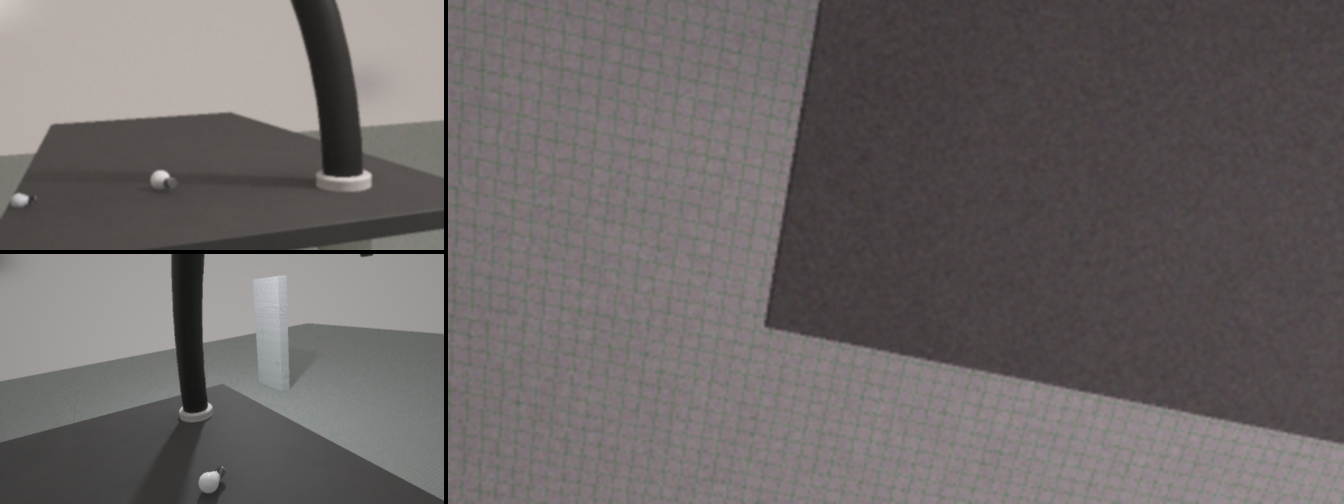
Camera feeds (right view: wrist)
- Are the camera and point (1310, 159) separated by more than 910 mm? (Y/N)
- N.
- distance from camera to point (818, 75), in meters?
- That's 0.448 m.
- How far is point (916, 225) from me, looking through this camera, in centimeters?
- 47.0 cm.
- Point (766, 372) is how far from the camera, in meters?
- Around 1.217 m.
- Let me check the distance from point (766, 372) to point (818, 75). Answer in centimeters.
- 80.3 cm
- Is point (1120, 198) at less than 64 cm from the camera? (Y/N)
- Y.
